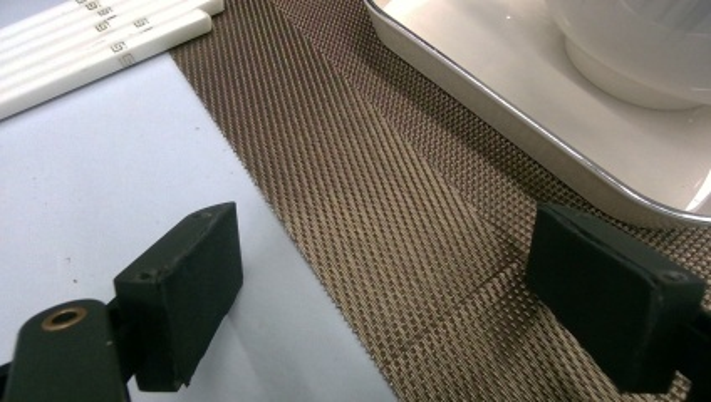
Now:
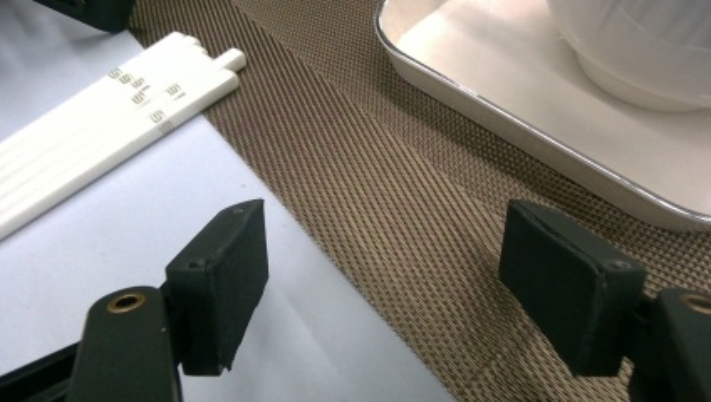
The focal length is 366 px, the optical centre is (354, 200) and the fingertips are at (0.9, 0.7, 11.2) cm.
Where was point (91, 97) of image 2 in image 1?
[53, 19]
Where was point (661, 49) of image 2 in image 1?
[655, 33]
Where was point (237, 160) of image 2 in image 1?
[197, 103]
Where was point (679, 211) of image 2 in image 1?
[659, 208]
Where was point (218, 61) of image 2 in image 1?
[194, 1]
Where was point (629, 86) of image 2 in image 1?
[612, 74]
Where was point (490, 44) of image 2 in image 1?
[477, 19]
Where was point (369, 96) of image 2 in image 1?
[345, 56]
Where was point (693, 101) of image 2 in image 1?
[680, 93]
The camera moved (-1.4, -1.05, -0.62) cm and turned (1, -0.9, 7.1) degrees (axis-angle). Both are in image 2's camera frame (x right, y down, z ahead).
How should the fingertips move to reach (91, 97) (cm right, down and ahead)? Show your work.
In image 1: (53, 19)
Lens distortion: small
Corrected for the turn = (53, 19) rotated by (-1, 0.9, -7.1) degrees = (46, 66)
Parallax in x = 46 − 91 = -45 px
Pixels from centre = 46 − 354 = -308 px
Depth = (focal length × move right − pixels from centre × move ahead) ÷ parallax = (366 × (-1.4) − (-308) × (-0.62)) ÷ (-45) = (-512.4 − 190.96) ÷ (-45) = -703.36 ÷ (-45) = 15.6 cm
Right of the camera ≈ -11.4 cm
Down from the camera ≈ -4.4 cm
From the fingertips = (right, down, depth) − fingertips = (-11.4, -4.4, 15.6) − (0.9, 0.7, 11.2) = (-12.3, -5.1, 4.4) cm
Between the fingers? no
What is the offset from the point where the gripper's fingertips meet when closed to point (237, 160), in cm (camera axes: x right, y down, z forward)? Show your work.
In image 1: (197, 103)
Lens distortion: small
Corrected for the turn = (197, 103) rotated by (-1, 0.9, -7.1) degrees = (194, 130)
Parallax in x = 194 − 237 = -43 px
Pixels from centre = 194 − 354 = -160 px
Depth = (focal length × move right − pixels from centre × move ahead) ÷ parallax = (366 × (-1.4) − (-160) × (-0.62)) ÷ (-43) = (-512.4 − 99.2) ÷ (-43) = -611.6 ÷ (-43) = 14.2 cm
Right of the camera = (x − centre x) × depth ÷ focal length = (237 − 354) × 14.2 ÷ 366 = -4.5 cm
Down from the camera = (y − centre y) × depth ÷ focal length = (160 − 200) × 14.2 ÷ 366 = -1.6 cm
From the fingertips = (right, down, depth) − fingertips = (-4.5, -1.6, 14.2) − (0.9, 0.7, 11.2) = (-5.4, -2.3, 3.0) cm
Between the fingers? no
